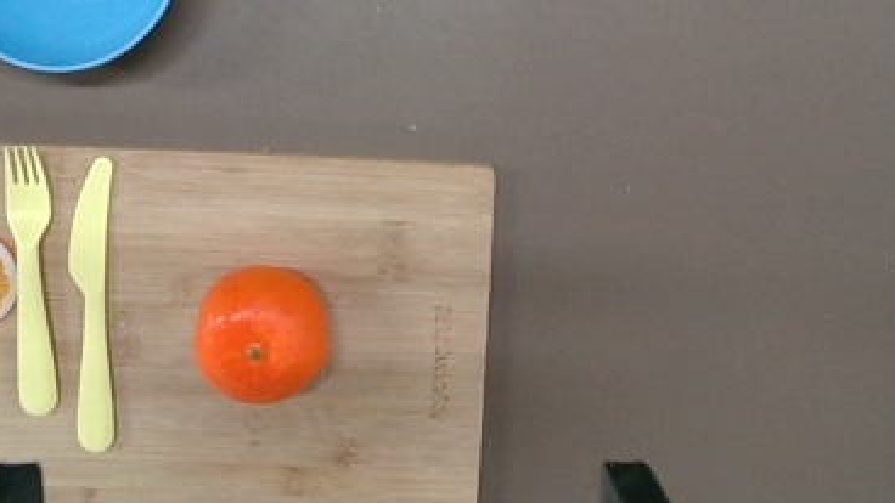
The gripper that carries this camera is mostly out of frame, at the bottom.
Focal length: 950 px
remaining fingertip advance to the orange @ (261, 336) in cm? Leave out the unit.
32.7
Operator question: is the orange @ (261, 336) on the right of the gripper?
no
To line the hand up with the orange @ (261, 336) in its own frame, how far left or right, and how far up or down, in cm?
5.5 left and 7.7 down
